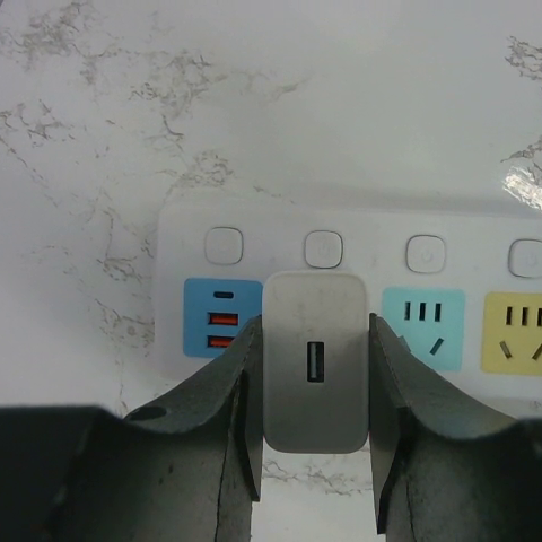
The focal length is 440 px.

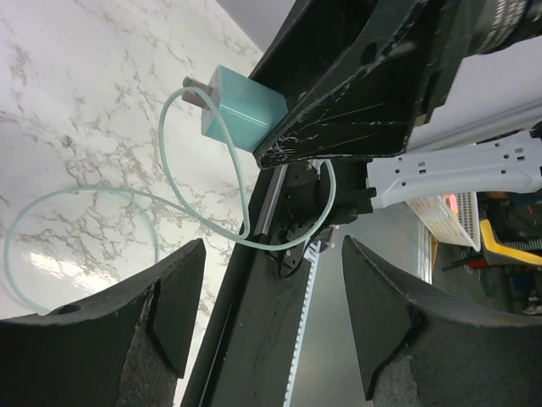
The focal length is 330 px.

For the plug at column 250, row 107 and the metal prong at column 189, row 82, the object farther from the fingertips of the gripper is the metal prong.
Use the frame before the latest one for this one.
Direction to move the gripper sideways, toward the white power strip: right.
